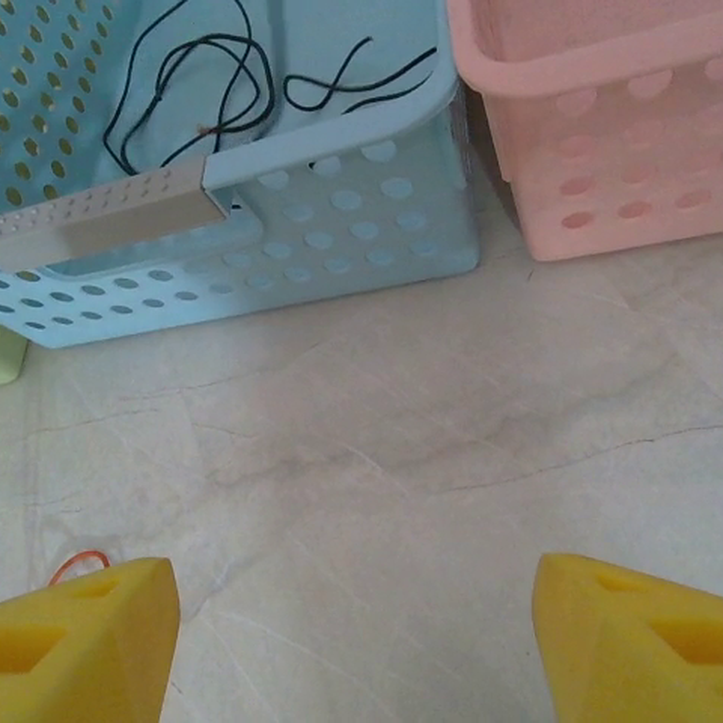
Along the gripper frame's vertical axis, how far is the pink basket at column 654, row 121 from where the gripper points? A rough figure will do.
6 cm up

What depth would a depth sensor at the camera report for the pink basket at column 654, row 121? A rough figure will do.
Roughly 13 cm

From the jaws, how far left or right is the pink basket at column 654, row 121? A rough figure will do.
7 cm to the right

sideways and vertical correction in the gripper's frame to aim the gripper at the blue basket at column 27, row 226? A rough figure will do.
9 cm to the left, 3 cm up

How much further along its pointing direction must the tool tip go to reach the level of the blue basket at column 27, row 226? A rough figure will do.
Roughly 10 cm

